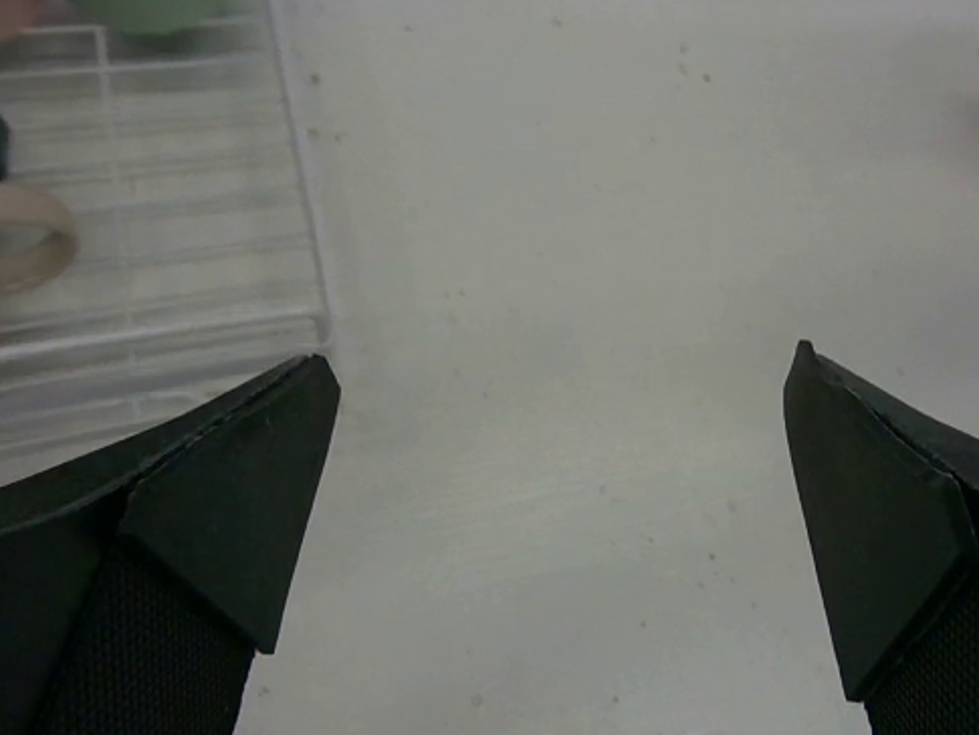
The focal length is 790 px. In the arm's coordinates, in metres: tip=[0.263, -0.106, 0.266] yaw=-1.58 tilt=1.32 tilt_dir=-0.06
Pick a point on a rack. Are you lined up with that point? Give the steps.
Rack: pixel (170, 142)
Going straight down, the gripper lands at: (442, 578)
Gap right in the image ≈ -0.167 m
Gap up in the image ≈ 0.217 m
Image right, in the arm's axes = (cos(yaw), sin(yaw)) = (cos(-1.58), sin(-1.58)) = (-0.009, -1.000)
Image up, in the arm's axes = (-sin(yaw), cos(yaw)) = (1.000, -0.009)
Move = gap right * image right + gap up * image up = -0.167 * (-0.009, -1.000) + 0.217 * (1.000, -0.009) = (0.219, 0.165) m
New position = tip + move = (0.263, -0.106) + (0.219, 0.165) = (0.482, 0.059) m
Distance to move = sqrt(0.219^2 + 0.165^2) = 0.274 m
Lined up (within 0.02 m)? 0.274 >= 0.02, so no
